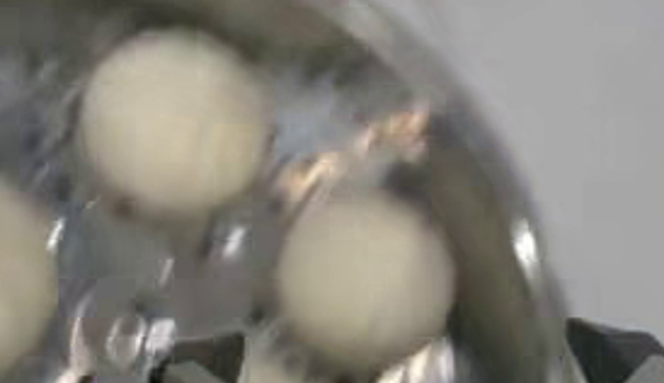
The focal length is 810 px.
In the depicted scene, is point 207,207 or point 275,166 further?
point 275,166

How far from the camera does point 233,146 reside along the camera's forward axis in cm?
32.4

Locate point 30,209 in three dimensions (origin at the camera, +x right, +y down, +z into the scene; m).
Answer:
(-0.098, 0.006, 0.269)

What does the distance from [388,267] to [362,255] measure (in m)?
0.01

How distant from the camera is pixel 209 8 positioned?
355 mm

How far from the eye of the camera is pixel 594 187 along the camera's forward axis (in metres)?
0.53

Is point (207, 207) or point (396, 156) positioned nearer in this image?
point (207, 207)

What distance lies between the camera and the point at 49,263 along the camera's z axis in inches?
10.49

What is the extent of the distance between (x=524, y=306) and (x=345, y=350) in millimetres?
73

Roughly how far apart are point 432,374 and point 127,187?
14.5cm

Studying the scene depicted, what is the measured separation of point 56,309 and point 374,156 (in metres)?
0.16

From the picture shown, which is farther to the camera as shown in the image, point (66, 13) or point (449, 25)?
point (449, 25)

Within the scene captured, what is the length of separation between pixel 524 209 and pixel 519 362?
6.0 centimetres

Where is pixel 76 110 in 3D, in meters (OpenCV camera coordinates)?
(-0.105, -0.034, 0.336)

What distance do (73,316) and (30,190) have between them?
0.170ft

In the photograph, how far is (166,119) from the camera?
311 mm

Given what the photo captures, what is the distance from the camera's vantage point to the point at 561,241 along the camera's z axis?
1.820ft

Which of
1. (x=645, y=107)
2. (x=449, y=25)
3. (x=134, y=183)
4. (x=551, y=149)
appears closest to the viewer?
(x=134, y=183)

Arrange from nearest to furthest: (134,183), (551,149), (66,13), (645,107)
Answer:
(134,183)
(66,13)
(645,107)
(551,149)

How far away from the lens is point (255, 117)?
33.3cm

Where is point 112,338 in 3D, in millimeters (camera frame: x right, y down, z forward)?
(-79, 53, 297)

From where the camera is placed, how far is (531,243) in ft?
1.04

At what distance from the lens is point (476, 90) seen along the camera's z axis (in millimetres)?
646
